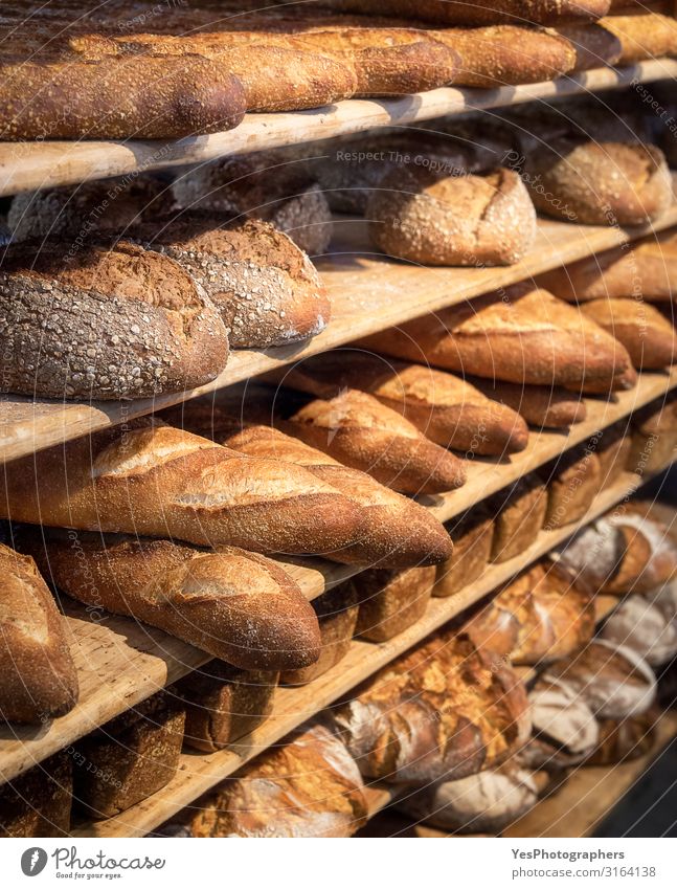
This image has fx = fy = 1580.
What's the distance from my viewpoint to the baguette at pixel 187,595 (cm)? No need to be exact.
Depth: 156 cm.
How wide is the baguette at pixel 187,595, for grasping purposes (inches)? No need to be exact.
About 3 in across.
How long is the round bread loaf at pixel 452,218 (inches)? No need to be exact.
Estimated 8 in.
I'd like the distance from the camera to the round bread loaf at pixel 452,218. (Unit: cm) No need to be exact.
The depth is 194 cm.
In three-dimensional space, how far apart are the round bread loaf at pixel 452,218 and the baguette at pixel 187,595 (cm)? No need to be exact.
64 cm
